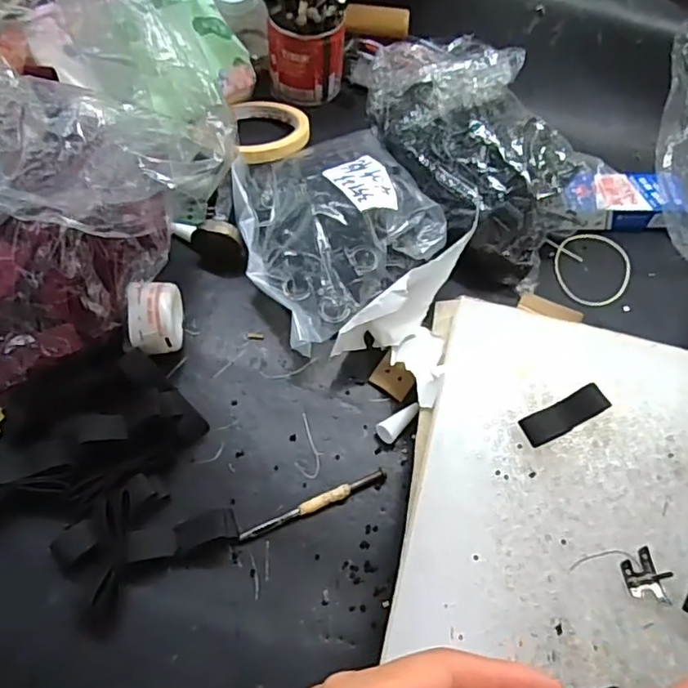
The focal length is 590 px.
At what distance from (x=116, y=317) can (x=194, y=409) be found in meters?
0.075

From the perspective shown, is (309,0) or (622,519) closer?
(622,519)

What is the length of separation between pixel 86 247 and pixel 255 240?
124 mm

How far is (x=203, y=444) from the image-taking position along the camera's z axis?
36.6 cm

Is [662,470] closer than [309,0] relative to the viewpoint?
Yes

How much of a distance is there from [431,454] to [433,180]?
216mm

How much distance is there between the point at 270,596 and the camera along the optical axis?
1.072 ft

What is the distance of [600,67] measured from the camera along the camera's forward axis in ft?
1.706

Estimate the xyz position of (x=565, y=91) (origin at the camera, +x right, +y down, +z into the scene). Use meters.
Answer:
(0.199, -0.227, 0.526)

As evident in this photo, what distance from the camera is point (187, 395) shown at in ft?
1.250

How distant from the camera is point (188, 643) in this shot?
0.310m

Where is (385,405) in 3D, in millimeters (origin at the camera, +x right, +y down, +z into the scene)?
(27, 41, 389)

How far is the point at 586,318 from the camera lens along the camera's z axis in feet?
1.413

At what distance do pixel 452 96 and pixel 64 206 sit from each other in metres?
0.325

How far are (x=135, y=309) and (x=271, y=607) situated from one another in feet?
0.637

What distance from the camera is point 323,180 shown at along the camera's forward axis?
42.6 cm

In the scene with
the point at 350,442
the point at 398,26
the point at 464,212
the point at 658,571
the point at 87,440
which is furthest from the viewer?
the point at 398,26

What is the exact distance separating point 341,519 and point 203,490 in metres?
0.084

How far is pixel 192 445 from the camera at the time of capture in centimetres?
36.5

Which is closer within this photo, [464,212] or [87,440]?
[87,440]

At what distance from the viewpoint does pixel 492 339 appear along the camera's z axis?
37.2 cm

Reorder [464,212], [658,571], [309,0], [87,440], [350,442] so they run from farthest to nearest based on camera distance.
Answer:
[309,0] > [464,212] > [350,442] > [87,440] > [658,571]

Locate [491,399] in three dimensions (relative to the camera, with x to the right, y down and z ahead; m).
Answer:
(0.087, 0.033, 0.344)
